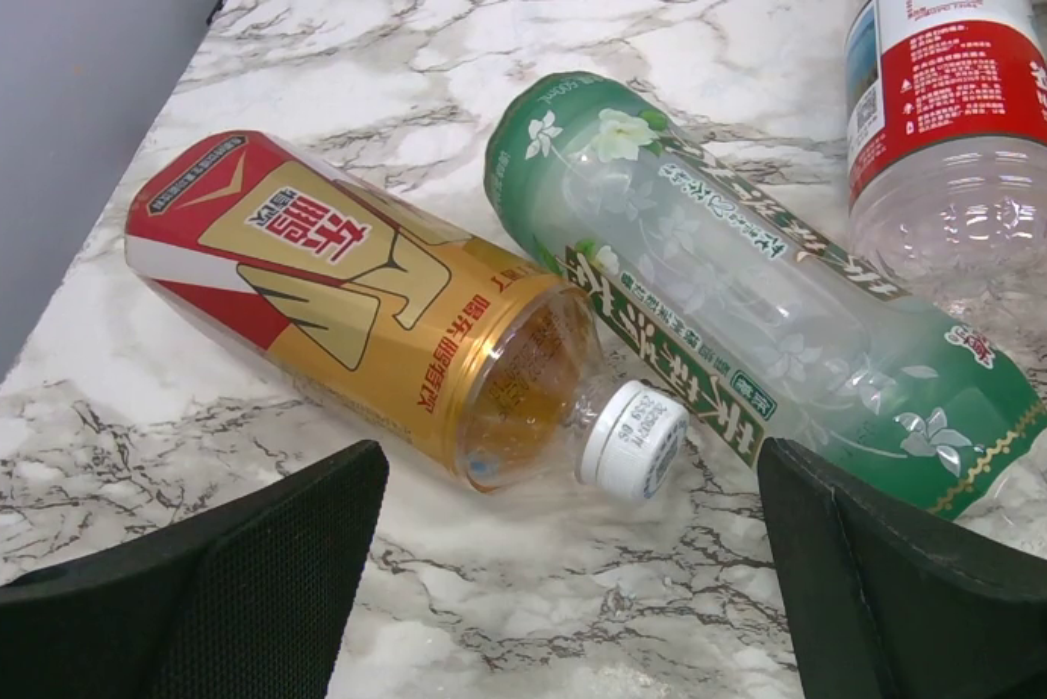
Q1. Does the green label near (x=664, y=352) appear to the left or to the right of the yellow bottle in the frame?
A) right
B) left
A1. A

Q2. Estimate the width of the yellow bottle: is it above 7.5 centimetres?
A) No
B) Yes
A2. A

